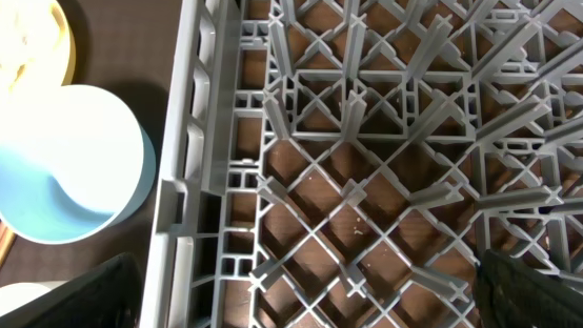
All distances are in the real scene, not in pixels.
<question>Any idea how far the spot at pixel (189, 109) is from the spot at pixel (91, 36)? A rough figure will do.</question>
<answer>180 mm</answer>
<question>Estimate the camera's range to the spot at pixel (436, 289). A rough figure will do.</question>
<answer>199 mm</answer>
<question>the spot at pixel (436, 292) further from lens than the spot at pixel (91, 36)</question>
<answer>no</answer>
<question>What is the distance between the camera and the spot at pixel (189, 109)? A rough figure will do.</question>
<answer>230 mm</answer>
